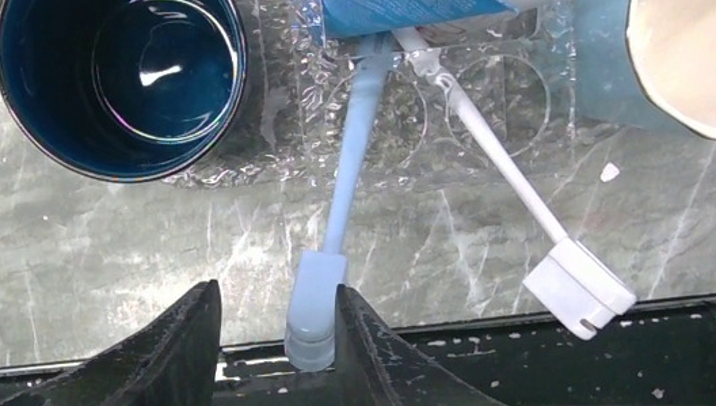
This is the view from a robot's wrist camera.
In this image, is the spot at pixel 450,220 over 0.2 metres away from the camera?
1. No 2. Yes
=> 2. Yes
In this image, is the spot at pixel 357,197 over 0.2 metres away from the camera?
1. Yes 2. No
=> 1. Yes
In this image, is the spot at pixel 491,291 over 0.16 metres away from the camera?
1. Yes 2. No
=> 1. Yes
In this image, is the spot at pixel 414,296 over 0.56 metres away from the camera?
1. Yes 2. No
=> 2. No
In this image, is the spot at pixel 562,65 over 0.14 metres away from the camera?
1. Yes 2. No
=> 1. Yes
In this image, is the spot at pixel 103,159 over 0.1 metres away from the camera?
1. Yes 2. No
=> 1. Yes
